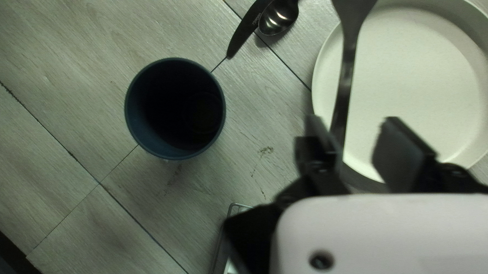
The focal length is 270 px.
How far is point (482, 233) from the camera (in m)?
0.069
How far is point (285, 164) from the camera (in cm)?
38.7
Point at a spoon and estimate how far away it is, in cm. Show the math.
Pixel: (280, 12)
Endpoints: (260, 17), (297, 17)
Apparent size = 297 - 260 = 37 px
Physical size ≈ 5.0 cm
Depth = focal length × physical size / apparent size = 270 × 5.0 / 37 = 36.5 cm
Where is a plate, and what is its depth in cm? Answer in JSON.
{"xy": [421, 77], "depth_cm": 37.1}
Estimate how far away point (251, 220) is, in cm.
10.1
